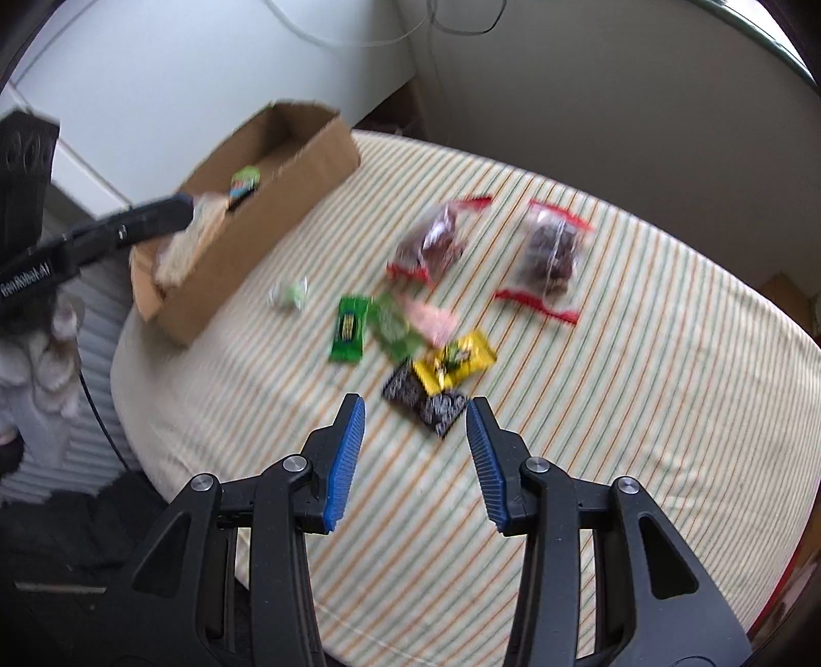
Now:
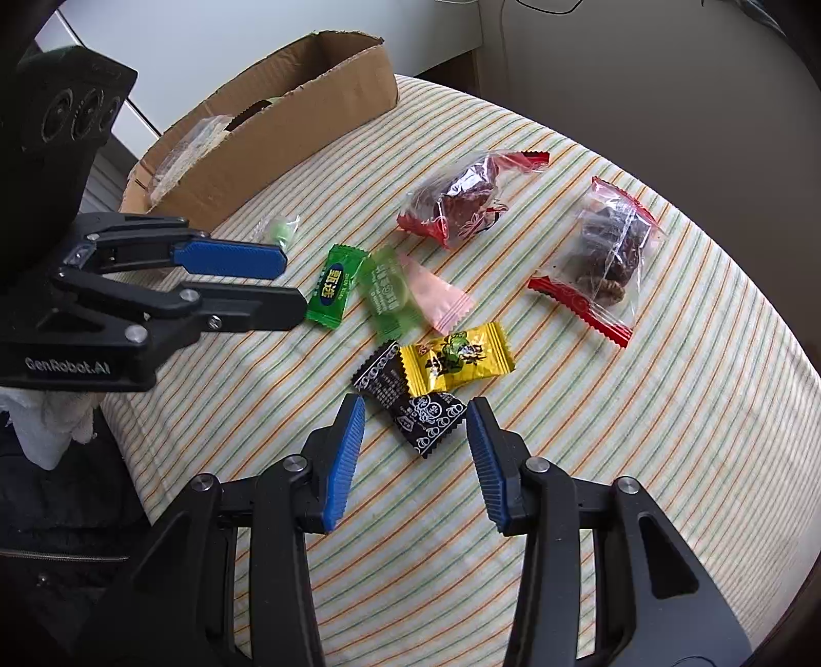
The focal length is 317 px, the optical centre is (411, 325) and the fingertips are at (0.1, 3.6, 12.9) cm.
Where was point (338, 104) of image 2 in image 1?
[314, 175]
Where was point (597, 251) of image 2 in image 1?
[539, 262]
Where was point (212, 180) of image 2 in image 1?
[223, 259]
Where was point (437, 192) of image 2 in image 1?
[416, 246]
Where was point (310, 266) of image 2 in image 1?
[326, 316]
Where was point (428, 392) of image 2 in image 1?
[440, 390]
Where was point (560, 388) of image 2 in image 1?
[535, 364]
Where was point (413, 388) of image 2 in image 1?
[429, 388]
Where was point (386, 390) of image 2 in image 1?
[409, 394]
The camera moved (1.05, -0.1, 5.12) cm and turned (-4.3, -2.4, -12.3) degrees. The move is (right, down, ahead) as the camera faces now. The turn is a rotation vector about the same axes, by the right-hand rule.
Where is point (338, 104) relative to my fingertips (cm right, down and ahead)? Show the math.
In image 1: (314, 175)
Lens distortion: too large to triangulate
Estimated depth: about 18.6 cm
Right of the camera: about -5.3 cm
Down from the camera: about -16.2 cm
Offset = (right, down, depth) - fingertips = (-5.3, -16.2, 18.6) - (0.1, 3.6, 12.9) = (-5.4, -19.8, 5.7) cm
Would closing now pinch that exact spot? no
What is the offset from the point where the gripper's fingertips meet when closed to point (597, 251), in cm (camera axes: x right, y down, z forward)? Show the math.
In image 1: (539, 262)
Lens distortion: too large to triangulate
Estimated depth: about 11.8 cm
Right of the camera: about 8.0 cm
Down from the camera: about -3.2 cm
Offset = (right, down, depth) - fingertips = (8.0, -3.2, 11.8) - (0.1, 3.6, 12.9) = (7.9, -6.8, -1.1) cm
Would closing now pinch that exact spot? no
